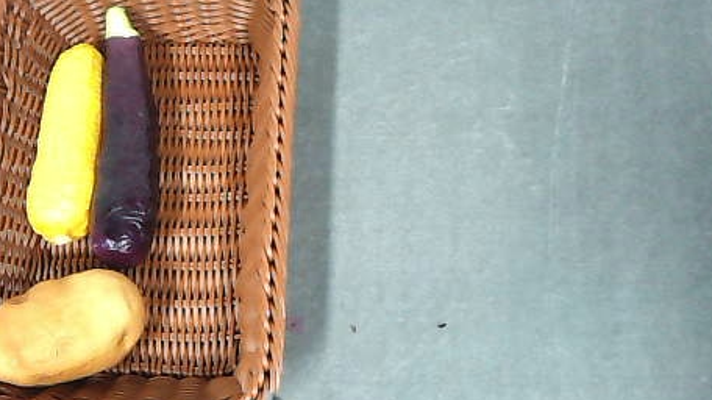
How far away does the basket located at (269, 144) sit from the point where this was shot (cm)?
40.5 centimetres or so.
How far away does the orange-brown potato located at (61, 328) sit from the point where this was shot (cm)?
38.3 centimetres or so.
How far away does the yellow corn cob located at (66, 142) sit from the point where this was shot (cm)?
42.8 centimetres or so.
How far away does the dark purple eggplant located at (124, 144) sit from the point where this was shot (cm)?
42.5 centimetres or so.
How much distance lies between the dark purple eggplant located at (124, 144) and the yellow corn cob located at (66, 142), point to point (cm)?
About 3.6 centimetres.
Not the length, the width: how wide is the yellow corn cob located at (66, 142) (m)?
Something like 0.038 metres.
